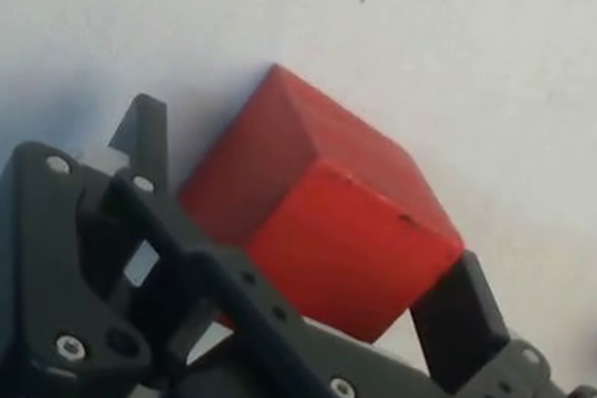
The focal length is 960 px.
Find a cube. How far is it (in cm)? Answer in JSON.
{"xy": [319, 225], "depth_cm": 22.4}
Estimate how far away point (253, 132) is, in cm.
24.7
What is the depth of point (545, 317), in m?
0.32
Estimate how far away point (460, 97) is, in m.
0.27
